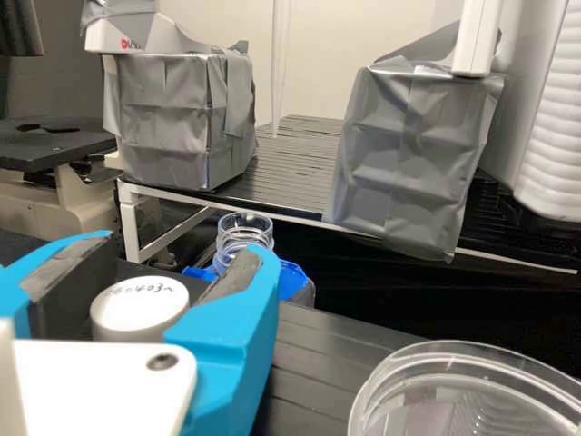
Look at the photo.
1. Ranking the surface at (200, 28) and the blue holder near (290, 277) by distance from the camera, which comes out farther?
The surface at (200, 28)
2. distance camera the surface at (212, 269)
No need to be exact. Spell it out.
Twenty-five centimetres
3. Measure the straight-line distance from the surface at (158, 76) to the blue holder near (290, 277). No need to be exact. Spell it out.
Twenty centimetres
